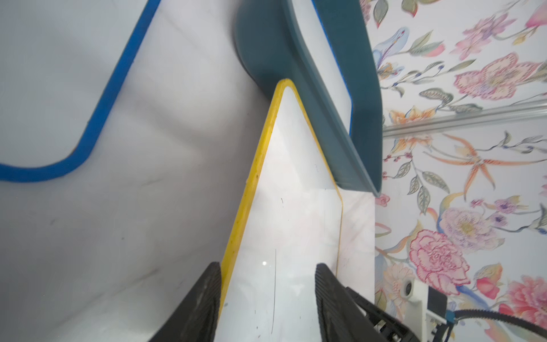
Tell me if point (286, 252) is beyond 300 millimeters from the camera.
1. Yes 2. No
2
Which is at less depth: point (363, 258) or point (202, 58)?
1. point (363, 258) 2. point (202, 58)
2
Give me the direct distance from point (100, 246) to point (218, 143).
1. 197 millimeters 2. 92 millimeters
2
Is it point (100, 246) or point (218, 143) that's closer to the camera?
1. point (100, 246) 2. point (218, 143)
1
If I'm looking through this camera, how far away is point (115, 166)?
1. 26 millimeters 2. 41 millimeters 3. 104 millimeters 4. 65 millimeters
3
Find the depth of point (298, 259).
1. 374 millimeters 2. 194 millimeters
2
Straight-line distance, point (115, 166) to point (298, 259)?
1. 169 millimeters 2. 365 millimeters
1
